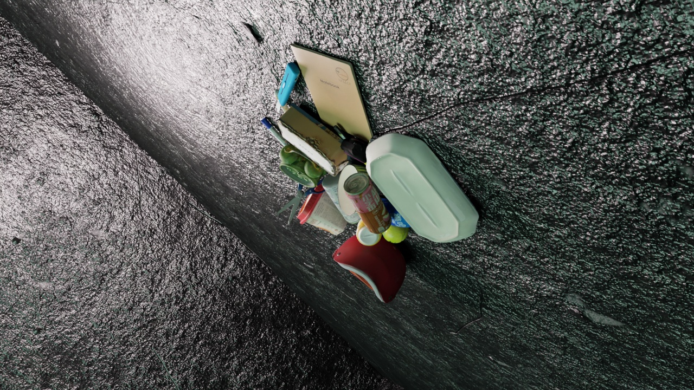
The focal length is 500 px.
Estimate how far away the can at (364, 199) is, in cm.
103.0
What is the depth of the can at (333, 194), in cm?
126.7
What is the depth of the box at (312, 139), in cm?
109.2
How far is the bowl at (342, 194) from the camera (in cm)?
111.9
